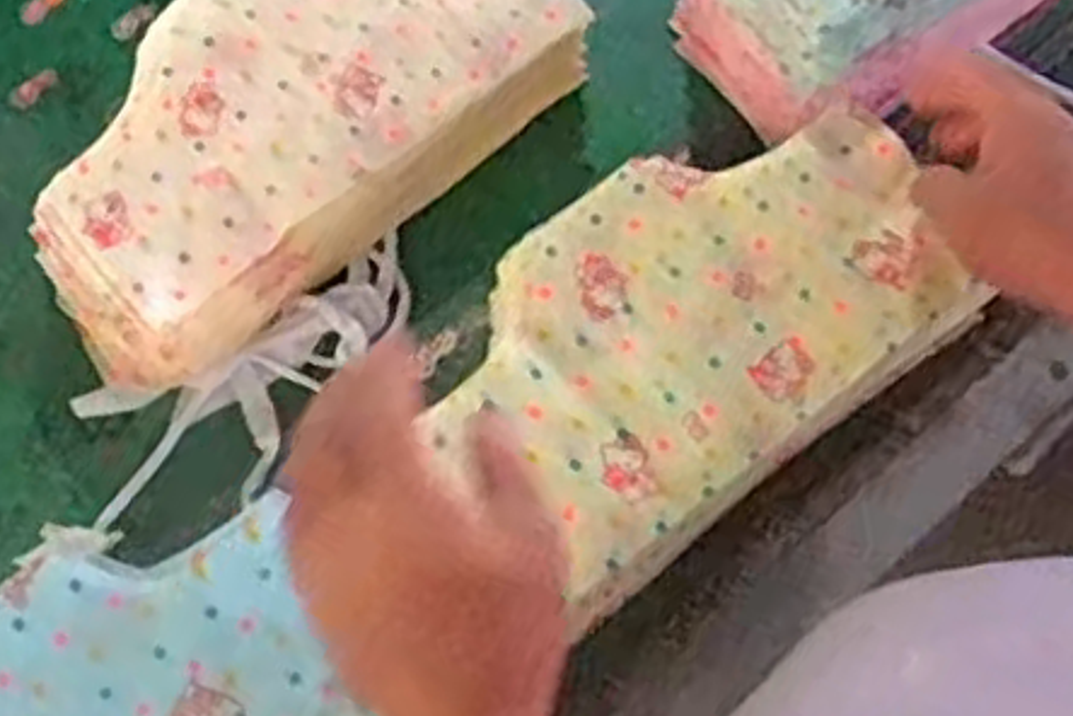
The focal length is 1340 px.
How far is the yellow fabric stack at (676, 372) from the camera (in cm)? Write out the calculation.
Opposite edges: (451, 457), (875, 118)
Actual span ≈ 27.4 cm
Span in pixels = sqrt((875 - 451)^2 + (457 - 118)^2) = 543 px
Distance = focal length * actual span / span in pixels = 1340 * 27.4 / 543 = 67.6 cm
